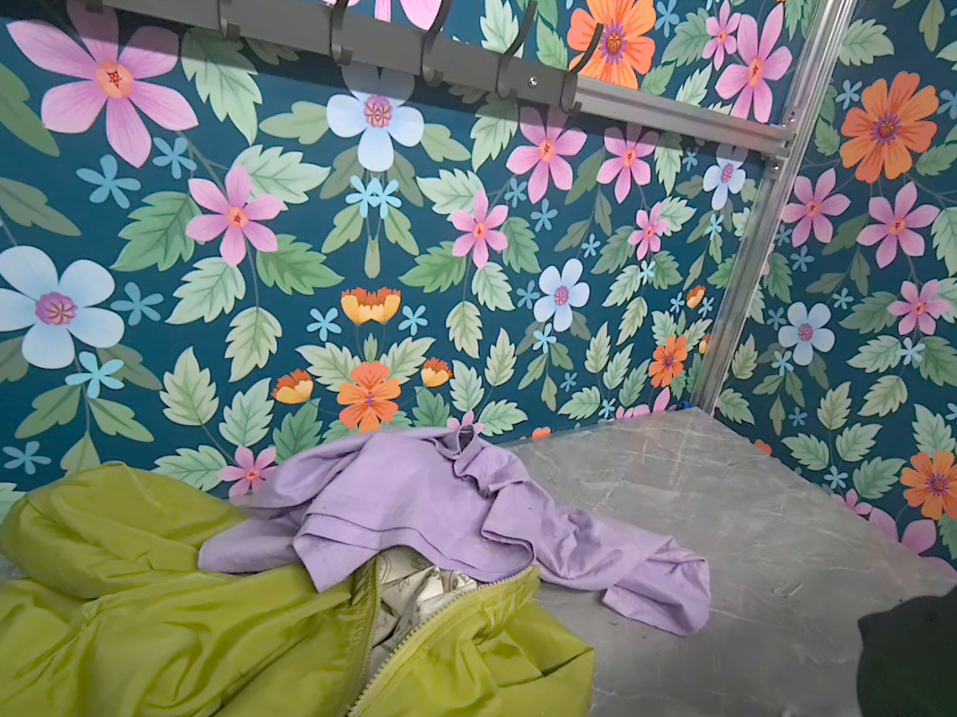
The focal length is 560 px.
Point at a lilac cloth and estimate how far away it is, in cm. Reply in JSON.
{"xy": [428, 488], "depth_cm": 46.1}
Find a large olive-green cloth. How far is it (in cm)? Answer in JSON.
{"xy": [58, 715], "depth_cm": 30.9}
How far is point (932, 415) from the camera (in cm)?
73.9
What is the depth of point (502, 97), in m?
0.517
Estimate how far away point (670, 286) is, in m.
0.839
